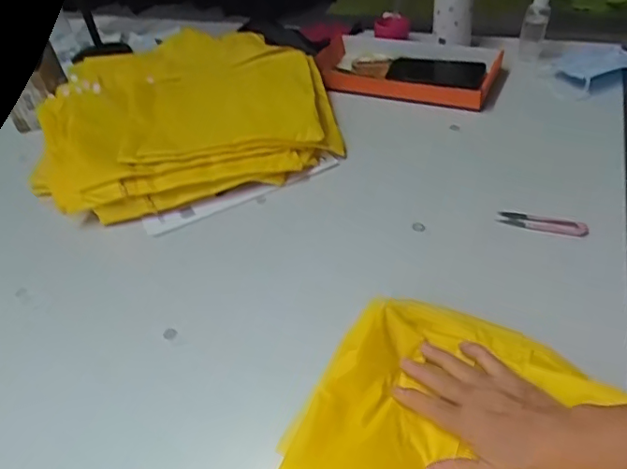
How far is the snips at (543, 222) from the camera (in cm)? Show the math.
Edges: (498, 217), (589, 231)
Real size ≈ 11.2 cm
Size in the image = √((589 − 498)² + (231 − 217)²) = 92 px
Focal length ≈ 550 px
Depth = focal length × real size ÷ size in the image = 550 × 11.2 ÷ 92 = 67.0 cm
